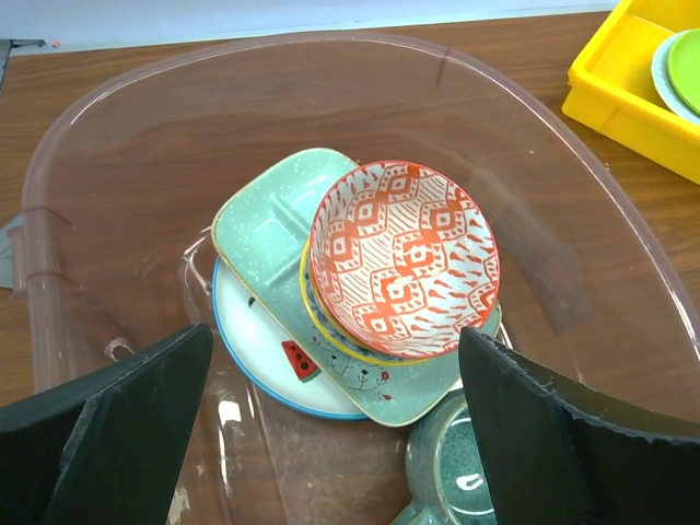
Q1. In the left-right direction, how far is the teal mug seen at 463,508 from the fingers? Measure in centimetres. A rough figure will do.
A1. right: 8 centimetres

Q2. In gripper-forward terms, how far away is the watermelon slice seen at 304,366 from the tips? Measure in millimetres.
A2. 70 millimetres

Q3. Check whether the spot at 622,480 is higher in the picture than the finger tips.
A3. no

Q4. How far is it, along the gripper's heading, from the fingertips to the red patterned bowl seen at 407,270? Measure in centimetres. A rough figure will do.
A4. 11 centimetres

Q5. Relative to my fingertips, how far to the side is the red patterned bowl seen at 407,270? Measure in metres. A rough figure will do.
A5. right: 0.04 metres

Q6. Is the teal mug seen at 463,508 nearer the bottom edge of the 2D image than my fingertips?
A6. yes

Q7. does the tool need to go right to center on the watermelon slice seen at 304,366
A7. no

